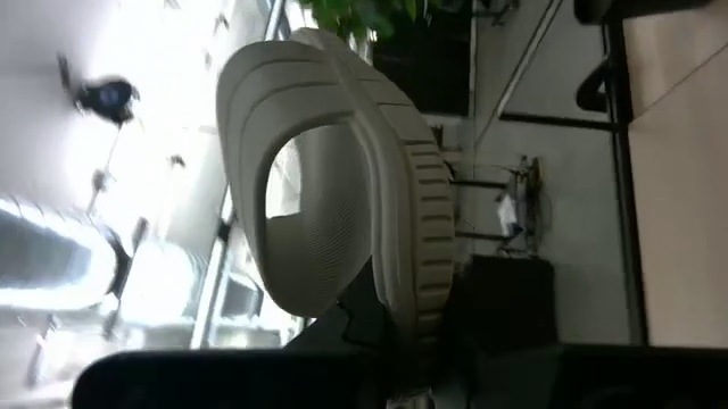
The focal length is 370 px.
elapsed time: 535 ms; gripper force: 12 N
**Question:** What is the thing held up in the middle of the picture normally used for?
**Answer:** It is worn on the foot for casual walking.

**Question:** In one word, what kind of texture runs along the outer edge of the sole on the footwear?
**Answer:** ridged

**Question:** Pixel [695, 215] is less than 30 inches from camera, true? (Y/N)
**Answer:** Y

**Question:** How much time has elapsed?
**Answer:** 535 ms

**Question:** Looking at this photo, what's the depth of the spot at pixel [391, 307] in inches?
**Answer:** about 3.1 inches

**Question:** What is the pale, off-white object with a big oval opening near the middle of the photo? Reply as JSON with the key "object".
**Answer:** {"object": "slide sandal"}

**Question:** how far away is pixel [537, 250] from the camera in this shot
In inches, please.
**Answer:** about 106.2 inches

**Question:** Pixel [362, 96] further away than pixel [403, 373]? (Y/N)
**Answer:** Y

